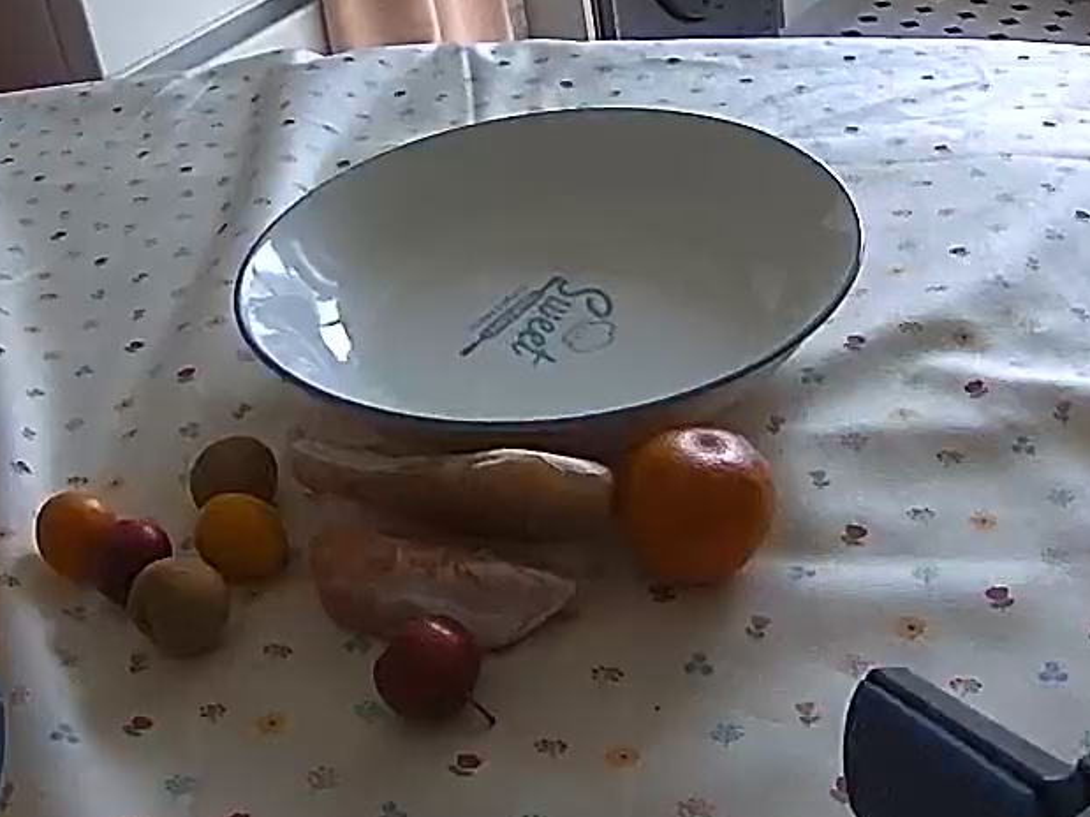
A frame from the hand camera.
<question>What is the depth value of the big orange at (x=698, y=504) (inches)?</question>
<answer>Roughly 12.9 inches from the viewpoint.</answer>
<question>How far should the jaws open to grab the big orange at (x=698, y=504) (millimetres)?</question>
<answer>I'd put it at 42 millimetres.</answer>
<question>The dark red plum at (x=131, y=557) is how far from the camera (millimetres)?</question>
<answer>The camera is 369 millimetres from the dark red plum at (x=131, y=557).</answer>
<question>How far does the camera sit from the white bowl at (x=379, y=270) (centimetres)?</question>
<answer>It's roughly 48.6 centimetres from the lens.</answer>
